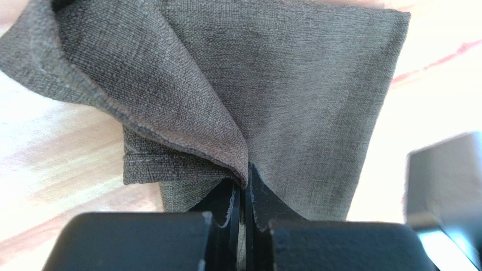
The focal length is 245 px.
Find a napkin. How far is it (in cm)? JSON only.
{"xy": [294, 84], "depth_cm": 15.2}
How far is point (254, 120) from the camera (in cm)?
14.9
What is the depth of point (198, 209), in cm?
8.0
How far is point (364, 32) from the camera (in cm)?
15.8
